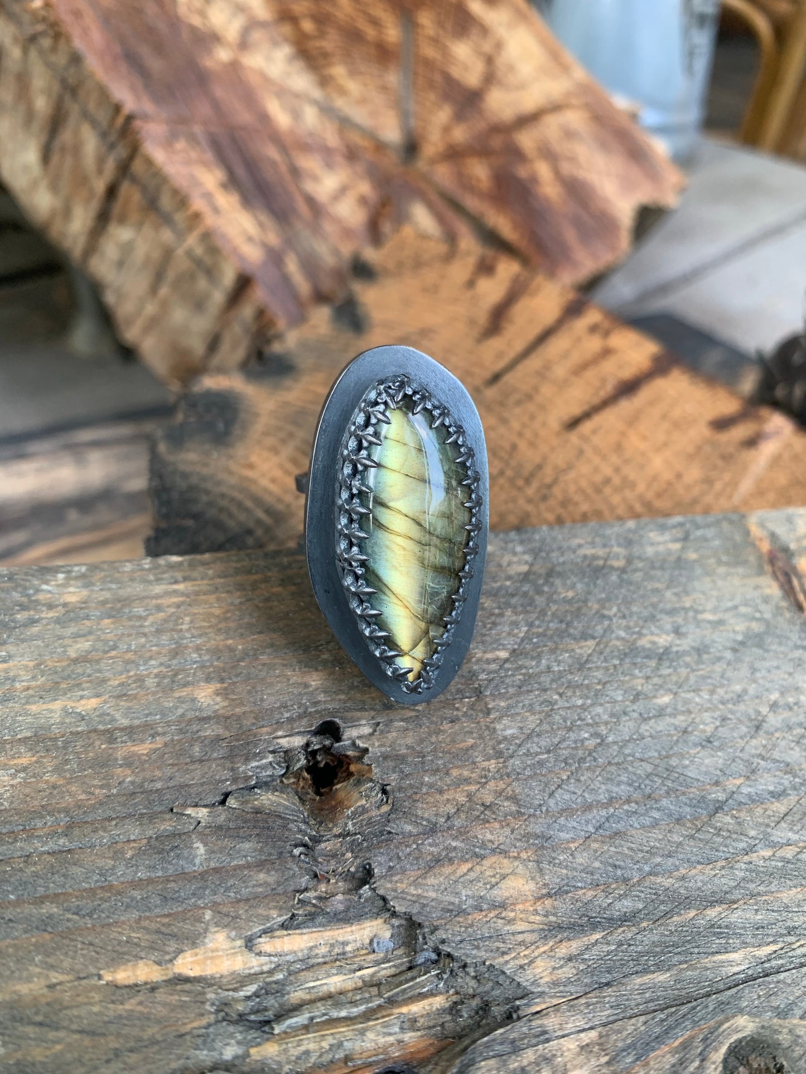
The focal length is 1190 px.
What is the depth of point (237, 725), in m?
0.120
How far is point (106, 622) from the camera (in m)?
0.127
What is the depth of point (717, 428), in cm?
17.5
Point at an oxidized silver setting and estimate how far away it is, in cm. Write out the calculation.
Position in the image: (346, 510)
Edge pixels: (385, 349), (391, 697)
Apparent span = √((391 − 385)² + (697 − 349)²) = 348 px
Actual span ≈ 3.7 cm
Distance from the camera = focal length × actual span ÷ apparent span = 1190 × 3.7 ÷ 348 = 12.7 cm
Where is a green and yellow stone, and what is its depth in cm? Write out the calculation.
Position in the image: (413, 533)
Edge pixels: (409, 399), (413, 681)
Apparent span = √((413 − 409)² + (681 − 399)²) = 282 px
Actual span ≈ 3.1 cm
Distance from the camera = focal length × actual span ÷ apparent span = 1190 × 3.1 ÷ 282 = 13.1 cm
